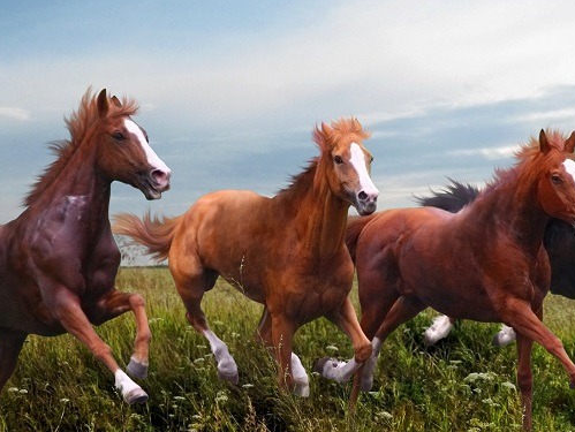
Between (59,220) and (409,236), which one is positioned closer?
(59,220)

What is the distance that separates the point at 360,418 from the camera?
318 inches

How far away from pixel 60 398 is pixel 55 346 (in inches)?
53.8

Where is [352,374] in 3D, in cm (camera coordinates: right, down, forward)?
(55, 135, 800)

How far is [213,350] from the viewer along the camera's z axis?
770 centimetres

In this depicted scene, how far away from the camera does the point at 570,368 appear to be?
663cm

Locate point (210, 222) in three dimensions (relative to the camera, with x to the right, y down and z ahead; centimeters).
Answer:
(-67, 6, 830)

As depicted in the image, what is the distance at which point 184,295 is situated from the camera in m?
8.43

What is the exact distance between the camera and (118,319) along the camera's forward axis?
1145 cm

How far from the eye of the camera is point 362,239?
8699mm

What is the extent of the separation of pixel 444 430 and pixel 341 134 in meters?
2.65

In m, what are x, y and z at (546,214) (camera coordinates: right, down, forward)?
(2.01, -0.01, 7.37)

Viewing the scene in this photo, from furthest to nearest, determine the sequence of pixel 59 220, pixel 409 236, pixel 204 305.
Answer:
1. pixel 204 305
2. pixel 409 236
3. pixel 59 220

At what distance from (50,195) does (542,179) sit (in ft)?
12.2

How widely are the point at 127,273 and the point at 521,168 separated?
14702 mm

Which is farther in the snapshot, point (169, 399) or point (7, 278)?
point (169, 399)

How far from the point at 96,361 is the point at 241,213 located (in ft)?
9.93

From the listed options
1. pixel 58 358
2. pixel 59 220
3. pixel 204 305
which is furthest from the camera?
pixel 204 305

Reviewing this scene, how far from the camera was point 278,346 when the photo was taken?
741cm

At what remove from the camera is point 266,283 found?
7559 millimetres

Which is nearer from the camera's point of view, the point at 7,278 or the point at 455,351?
the point at 7,278

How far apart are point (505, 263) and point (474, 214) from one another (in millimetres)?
559

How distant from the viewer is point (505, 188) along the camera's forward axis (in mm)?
7619
